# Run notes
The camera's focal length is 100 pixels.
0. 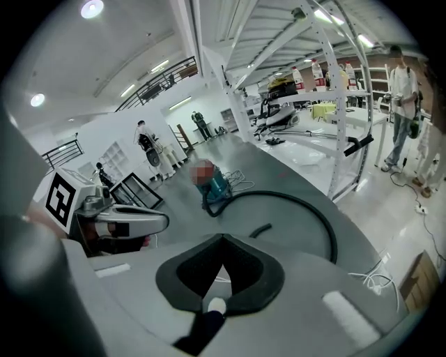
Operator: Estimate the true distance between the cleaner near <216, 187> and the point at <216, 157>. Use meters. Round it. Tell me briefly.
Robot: Estimated: 1.4 m.
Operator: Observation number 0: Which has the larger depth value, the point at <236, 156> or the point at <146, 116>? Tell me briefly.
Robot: The point at <146, 116>, I'd say.
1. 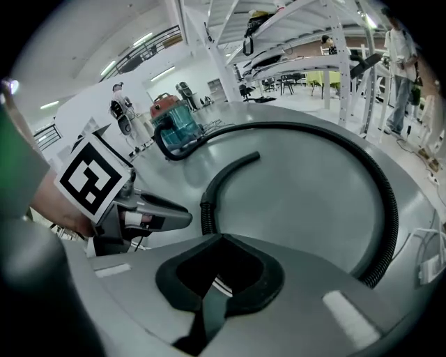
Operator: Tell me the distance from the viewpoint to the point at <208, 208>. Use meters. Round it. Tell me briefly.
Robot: Approximately 0.3 m.
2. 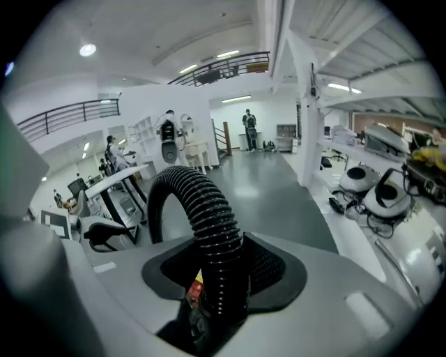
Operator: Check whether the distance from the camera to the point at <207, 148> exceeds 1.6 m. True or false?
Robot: True.
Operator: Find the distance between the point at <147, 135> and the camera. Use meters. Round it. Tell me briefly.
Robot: 2.8 m from the camera.
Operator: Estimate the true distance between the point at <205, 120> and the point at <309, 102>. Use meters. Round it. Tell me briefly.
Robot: Best guess: 2.2 m.
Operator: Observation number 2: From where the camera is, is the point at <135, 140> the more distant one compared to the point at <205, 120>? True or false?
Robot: True.
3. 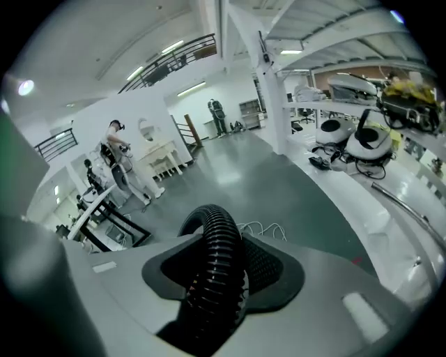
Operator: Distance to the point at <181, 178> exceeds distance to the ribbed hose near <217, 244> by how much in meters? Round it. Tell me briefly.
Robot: Roughly 2.0 m farther from the camera.
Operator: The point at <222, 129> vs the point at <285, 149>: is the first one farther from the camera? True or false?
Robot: True.
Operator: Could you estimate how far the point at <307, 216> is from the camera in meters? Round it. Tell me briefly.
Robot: I'd say 0.7 m.
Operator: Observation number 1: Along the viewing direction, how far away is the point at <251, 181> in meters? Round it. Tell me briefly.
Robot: 0.4 m or so.
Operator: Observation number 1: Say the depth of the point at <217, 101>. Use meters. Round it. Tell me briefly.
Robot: Depth: 4.4 m.
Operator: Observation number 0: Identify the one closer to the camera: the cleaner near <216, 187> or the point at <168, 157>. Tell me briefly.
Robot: The cleaner near <216, 187> is closest.
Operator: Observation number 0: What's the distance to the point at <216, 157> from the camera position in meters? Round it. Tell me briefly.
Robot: I'd estimate 2.3 m.
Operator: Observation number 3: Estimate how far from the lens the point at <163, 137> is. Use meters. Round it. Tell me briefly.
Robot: Around 2.2 m.
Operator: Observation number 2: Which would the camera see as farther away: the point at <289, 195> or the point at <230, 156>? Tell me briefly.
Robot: The point at <230, 156>, I'd say.
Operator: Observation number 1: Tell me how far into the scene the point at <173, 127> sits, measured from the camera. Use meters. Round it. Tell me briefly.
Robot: The camera is 0.7 m from the point at <173, 127>.
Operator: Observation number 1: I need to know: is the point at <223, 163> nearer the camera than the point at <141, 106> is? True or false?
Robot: True.
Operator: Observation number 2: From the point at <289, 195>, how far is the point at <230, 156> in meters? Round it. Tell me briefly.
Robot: I'd say 2.9 m.
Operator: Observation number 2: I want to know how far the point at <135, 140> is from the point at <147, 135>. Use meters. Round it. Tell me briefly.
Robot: That's roughly 0.7 m.
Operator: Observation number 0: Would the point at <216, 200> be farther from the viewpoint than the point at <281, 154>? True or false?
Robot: False.
